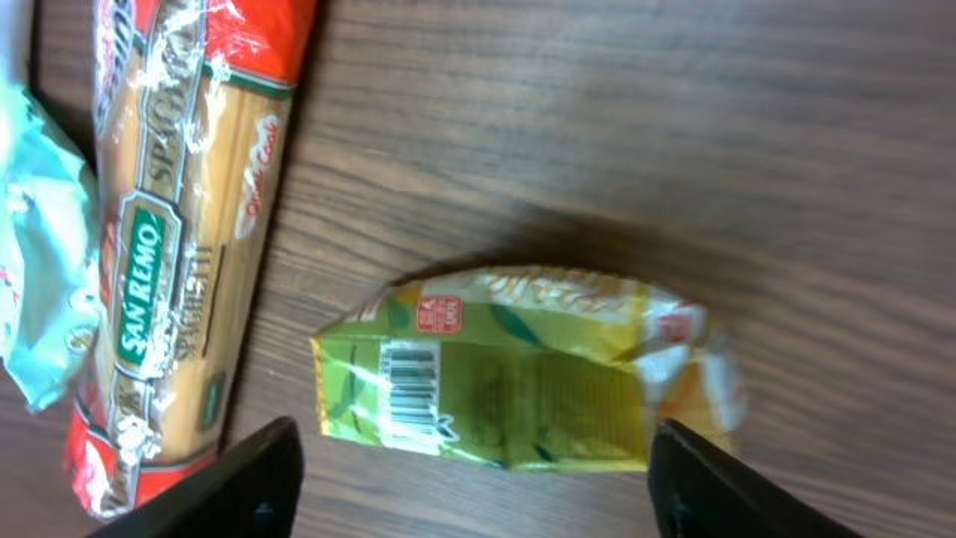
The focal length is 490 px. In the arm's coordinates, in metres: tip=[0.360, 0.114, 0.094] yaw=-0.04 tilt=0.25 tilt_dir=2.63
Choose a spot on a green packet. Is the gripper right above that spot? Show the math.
Green packet: pixel (516, 368)
Where the gripper would land: (520, 313)
Offset right in the image ≈ 0.001 m
Offset up in the image ≈ -0.014 m
Image right, in the arm's axes = (cos(yaw), sin(yaw)) = (cos(-0.04), sin(-0.04)) = (0.999, -0.040)
Image up, in the arm's axes = (-sin(yaw), cos(yaw)) = (0.040, 0.999)
Move = offset right × image right + offset up × image up = 0.001 × (0.999, -0.040) + (-0.014) × (0.040, 0.999) = (0.000, -0.014) m
New position = tip + move = (0.360, 0.114) + (0.000, -0.014) = (0.360, 0.100) m
Distance to move = √(0.000² + (-0.014)²) = 0.014 m
Lined up (within 0.02 m)? 0.014 < 0.02, so yes
